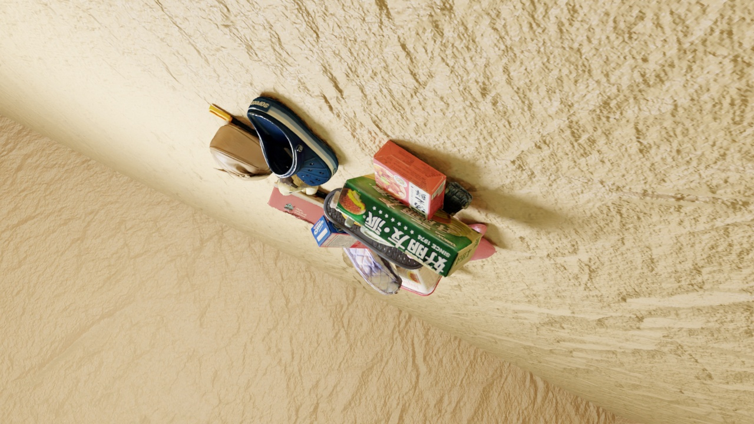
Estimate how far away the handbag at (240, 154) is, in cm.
117.7
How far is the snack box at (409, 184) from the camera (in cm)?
88.6
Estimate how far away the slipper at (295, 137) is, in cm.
99.4
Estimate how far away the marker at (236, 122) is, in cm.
111.4
